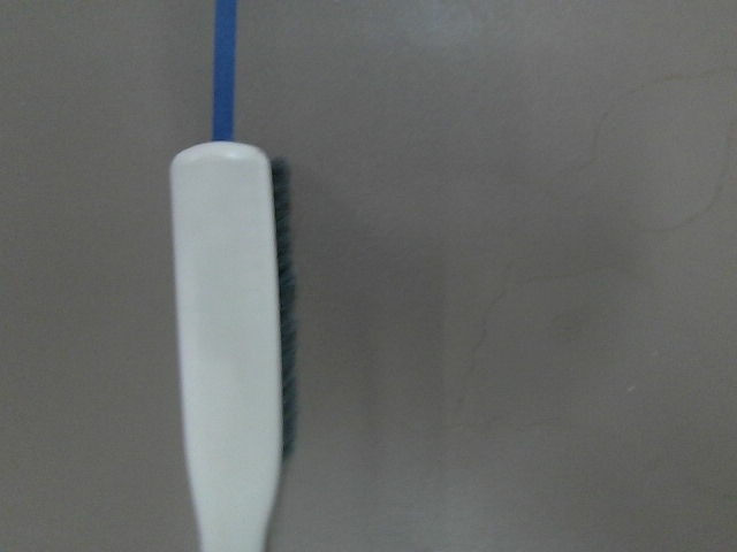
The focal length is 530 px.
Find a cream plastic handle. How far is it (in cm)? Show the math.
Pixel: (221, 178)
Edge pixels: (179, 349), (278, 344)
Size in pixels = √((278 - 179)² + (349 - 344)²) = 99 px
Physical size ≈ 4.5 cm
Depth = focal length · physical size / size in pixels = 530 · 4.5 / 99 = 24.1 cm
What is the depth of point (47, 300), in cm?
25.9
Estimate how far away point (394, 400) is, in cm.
25.6
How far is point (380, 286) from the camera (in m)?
0.25
